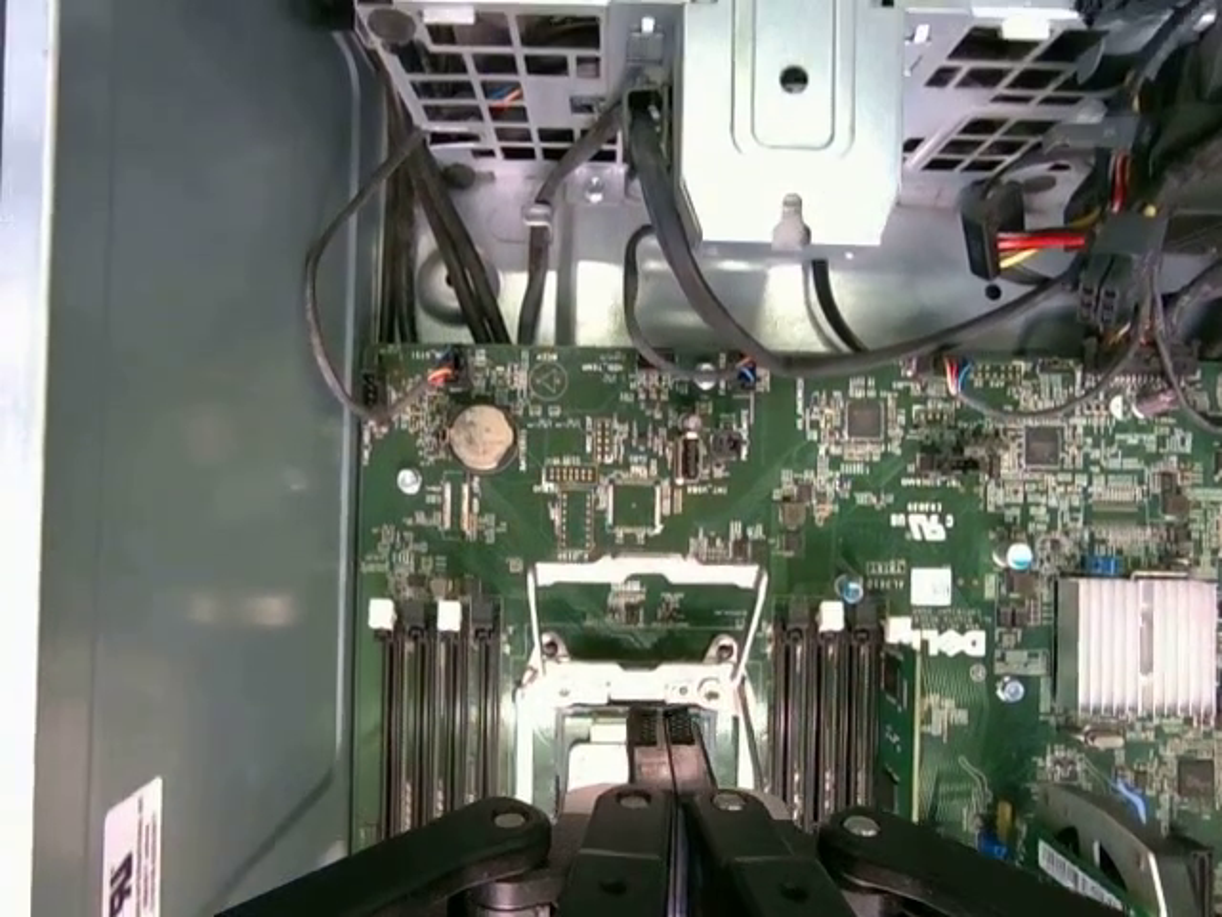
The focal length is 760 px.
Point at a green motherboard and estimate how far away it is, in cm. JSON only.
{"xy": [888, 539], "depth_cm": 24.7}
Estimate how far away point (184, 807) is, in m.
0.15
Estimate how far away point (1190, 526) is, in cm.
24.7
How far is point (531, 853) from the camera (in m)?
0.10
